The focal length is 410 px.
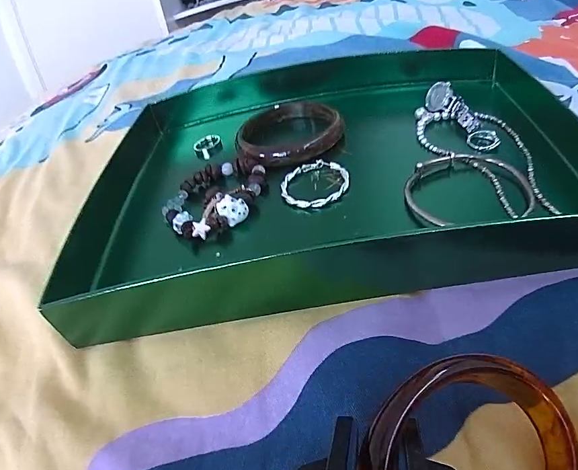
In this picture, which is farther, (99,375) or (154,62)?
(154,62)

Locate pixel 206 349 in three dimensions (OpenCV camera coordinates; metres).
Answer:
(-0.037, 0.048, 0.172)

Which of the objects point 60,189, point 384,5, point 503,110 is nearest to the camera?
point 503,110

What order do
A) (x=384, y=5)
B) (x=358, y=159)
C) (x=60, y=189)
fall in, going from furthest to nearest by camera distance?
(x=384, y=5), (x=60, y=189), (x=358, y=159)

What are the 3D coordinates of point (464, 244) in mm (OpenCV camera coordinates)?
(68, 2, 152)

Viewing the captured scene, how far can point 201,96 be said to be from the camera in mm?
335

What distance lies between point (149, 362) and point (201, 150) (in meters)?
0.17

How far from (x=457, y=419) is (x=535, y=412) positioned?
2.8cm

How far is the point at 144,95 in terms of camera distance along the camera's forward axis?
481mm

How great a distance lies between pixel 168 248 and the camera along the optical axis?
0.23 meters

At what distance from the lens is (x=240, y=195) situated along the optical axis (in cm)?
23.2

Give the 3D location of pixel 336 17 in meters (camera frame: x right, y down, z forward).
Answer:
(0.051, -0.317, 0.540)

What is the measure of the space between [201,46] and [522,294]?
0.60 metres

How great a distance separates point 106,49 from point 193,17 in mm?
578

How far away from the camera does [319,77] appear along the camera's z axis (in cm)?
32.4

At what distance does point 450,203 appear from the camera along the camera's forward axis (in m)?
0.20

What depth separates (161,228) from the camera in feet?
0.81

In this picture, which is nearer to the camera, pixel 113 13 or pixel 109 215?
pixel 109 215

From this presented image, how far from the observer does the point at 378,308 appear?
0.17 meters

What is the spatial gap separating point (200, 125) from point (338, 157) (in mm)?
146

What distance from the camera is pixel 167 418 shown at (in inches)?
6.01

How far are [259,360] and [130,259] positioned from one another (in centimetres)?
11.7

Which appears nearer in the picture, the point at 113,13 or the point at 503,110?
the point at 503,110
